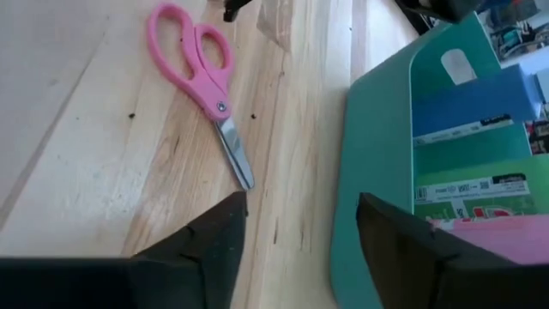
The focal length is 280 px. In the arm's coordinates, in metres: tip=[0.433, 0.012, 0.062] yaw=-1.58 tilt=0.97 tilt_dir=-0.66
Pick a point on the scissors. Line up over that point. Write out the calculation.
Scissors: at (204, 87)
Spot straight below the gripper: (207, 220)
Gap right in the image ≈ -0.015 m
Gap up in the image ≈ 0.082 m
Image right, in the arm's axes = (cos(yaw), sin(yaw)) = (cos(-1.58), sin(-1.58)) = (-0.009, -1.000)
Image up, in the arm's axes = (-sin(yaw), cos(yaw)) = (1.000, -0.009)
Move = gap right × image right + gap up × image up = -0.015 × (-0.009, -1.000) + 0.082 × (1.000, -0.009) = (0.082, 0.014) m
New position = tip + move = (0.433, 0.012) + (0.082, 0.014) = (0.515, 0.026) m
Distance to move = √(0.082² + 0.014²) = 0.083 m
Lined up before moving (within 0.02 m)? 0.083 ≥ 0.02, so no
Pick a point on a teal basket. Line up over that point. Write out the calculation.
Teal basket: at (382, 164)
Spot straight below the gripper: (207, 220)
Gap right in the image ≈ 0.111 m
Gap up in the image ≈ 0.047 m
Image right, in the arm's axes = (cos(yaw), sin(yaw)) = (cos(-1.58), sin(-1.58)) = (-0.009, -1.000)
Image up, in the arm's axes = (-sin(yaw), cos(yaw)) = (1.000, -0.009)
Move = gap right × image right + gap up × image up = 0.111 × (-0.009, -1.000) + 0.047 × (1.000, -0.009) = (0.046, -0.111) m
New position = tip + move = (0.433, 0.012) + (0.046, -0.111) = (0.479, -0.099) m
Distance to move = √(0.046² + (-0.111)²) = 0.120 m
Lined up before moving (within 0.02 m)? 0.120 ≥ 0.02, so no
